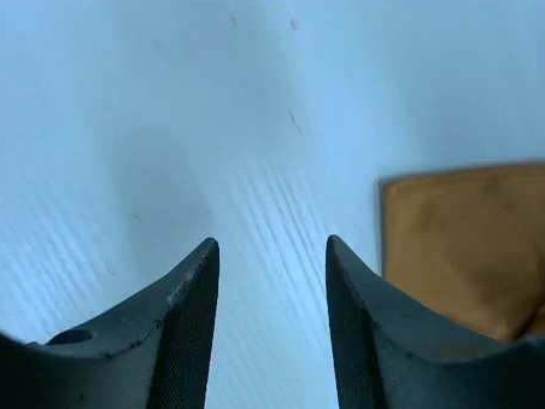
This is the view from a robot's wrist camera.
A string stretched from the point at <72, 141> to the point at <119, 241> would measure 45mm.
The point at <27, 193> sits 187mm from the camera.
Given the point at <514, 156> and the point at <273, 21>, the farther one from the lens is the point at <514, 156>.
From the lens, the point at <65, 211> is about 192mm away.
